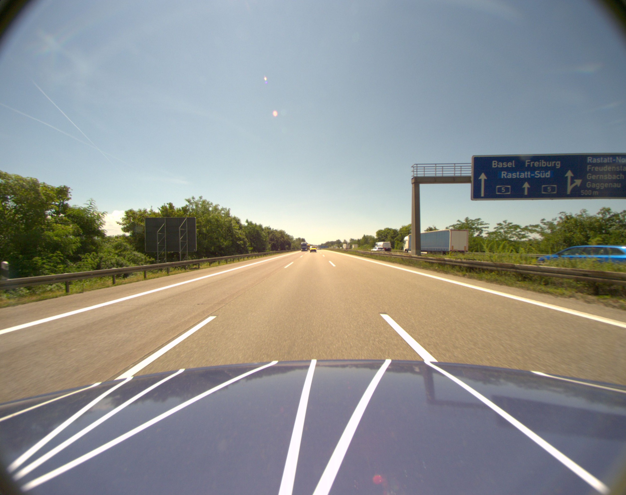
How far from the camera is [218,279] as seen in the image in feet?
39.2

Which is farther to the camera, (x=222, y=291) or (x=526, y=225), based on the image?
(x=526, y=225)

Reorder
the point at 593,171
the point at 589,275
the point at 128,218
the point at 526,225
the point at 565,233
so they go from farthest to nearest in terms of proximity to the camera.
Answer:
the point at 526,225 → the point at 565,233 → the point at 128,218 → the point at 593,171 → the point at 589,275

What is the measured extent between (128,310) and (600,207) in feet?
139

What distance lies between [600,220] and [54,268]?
47665 mm

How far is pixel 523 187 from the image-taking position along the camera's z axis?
56.3ft

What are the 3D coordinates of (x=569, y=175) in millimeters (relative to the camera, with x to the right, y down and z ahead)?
(19954, -5840, 17186)

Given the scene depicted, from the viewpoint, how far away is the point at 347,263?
63.9 feet

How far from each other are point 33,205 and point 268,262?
633 inches

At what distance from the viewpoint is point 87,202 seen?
47.7 ft

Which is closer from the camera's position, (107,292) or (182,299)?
(182,299)

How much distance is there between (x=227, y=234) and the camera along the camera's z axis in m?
34.8

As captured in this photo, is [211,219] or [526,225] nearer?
[211,219]

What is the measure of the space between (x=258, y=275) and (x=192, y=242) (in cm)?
960

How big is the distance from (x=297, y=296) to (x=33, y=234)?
13.9 m

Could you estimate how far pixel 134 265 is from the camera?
17.2 meters

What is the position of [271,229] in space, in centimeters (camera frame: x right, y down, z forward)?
(-1533, -743, 7912)

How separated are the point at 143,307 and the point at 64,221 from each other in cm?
1310

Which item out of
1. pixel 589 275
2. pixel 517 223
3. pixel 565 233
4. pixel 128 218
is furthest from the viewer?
pixel 517 223

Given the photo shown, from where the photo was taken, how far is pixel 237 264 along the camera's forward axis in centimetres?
2261

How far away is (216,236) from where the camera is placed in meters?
30.5

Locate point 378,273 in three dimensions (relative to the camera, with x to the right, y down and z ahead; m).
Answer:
(3.60, 1.34, 12.32)

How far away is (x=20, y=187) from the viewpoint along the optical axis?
33.7 ft
